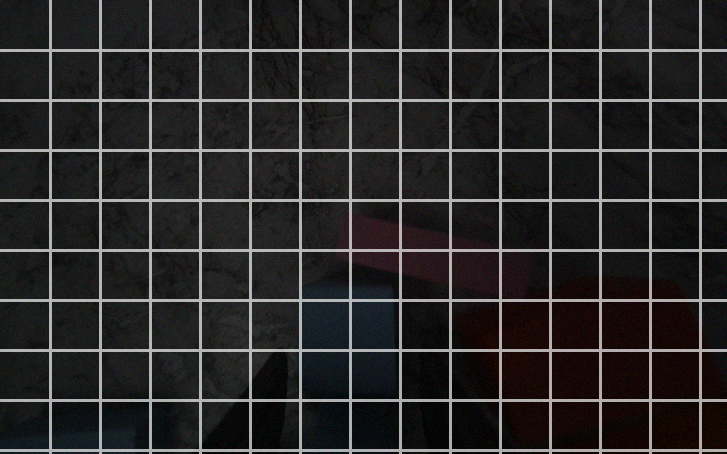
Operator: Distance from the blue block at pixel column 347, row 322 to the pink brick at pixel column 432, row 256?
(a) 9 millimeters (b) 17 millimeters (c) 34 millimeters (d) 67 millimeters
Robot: (c) 34 millimeters
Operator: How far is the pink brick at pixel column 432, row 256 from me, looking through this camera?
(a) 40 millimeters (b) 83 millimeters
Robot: (b) 83 millimeters
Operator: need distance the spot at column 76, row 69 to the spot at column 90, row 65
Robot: 8 millimeters
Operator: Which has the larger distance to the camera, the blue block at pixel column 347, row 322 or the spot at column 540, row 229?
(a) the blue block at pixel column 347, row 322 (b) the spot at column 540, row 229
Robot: (b) the spot at column 540, row 229
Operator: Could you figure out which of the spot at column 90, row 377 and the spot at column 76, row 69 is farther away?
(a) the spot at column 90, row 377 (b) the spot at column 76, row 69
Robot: (b) the spot at column 76, row 69
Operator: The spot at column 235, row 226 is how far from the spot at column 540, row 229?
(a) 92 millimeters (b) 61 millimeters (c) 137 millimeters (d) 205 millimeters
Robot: (c) 137 millimeters
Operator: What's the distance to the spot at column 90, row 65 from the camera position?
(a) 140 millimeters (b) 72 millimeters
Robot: (a) 140 millimeters
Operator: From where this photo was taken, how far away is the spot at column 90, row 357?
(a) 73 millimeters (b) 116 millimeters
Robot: (b) 116 millimeters
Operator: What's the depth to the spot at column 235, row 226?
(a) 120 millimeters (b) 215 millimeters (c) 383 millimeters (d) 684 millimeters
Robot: (a) 120 millimeters
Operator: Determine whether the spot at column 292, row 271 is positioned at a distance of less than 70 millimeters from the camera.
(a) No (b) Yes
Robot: (a) No
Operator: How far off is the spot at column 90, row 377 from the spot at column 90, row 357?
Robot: 8 millimeters
